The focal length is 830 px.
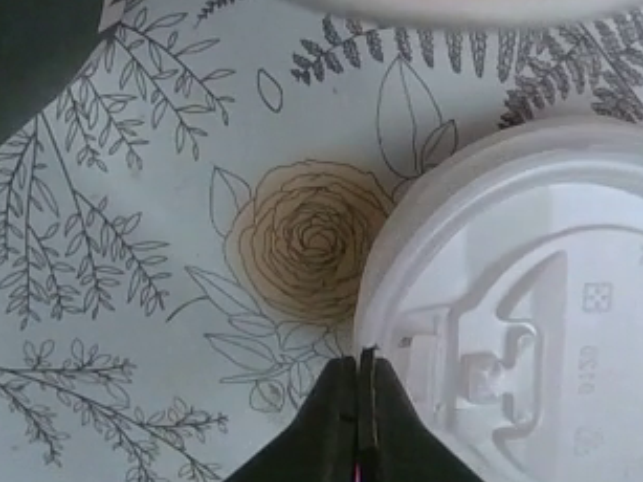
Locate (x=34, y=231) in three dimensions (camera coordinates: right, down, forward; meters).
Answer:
(-0.065, -0.002, 0.190)

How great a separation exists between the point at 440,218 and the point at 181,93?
2.49 inches

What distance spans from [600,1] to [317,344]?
0.142 metres

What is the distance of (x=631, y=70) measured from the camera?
0.548 ft

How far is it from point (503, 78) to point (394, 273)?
49 millimetres

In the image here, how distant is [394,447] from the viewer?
9.9 cm

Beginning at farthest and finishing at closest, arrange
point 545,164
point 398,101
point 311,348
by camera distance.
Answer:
point 311,348 → point 398,101 → point 545,164

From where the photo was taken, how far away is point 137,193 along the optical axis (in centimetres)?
18.5

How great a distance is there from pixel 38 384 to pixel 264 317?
0.060 meters

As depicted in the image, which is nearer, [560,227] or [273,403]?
[560,227]

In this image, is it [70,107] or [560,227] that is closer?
[560,227]

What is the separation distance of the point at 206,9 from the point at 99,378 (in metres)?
0.092

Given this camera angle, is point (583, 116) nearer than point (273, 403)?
Yes

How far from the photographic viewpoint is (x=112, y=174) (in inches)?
7.26

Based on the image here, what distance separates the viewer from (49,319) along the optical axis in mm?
198

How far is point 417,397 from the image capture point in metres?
0.165

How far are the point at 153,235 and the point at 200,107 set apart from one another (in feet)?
0.103

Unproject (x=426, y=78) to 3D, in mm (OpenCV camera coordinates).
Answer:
(22, -34, 171)

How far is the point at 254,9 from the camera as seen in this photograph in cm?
17.0

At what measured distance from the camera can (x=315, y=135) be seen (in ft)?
0.582

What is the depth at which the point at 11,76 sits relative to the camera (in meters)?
0.104

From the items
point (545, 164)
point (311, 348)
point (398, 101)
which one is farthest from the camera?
point (311, 348)

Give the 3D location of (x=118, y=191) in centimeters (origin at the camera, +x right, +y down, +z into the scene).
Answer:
(-4.5, -1.1, 18.6)
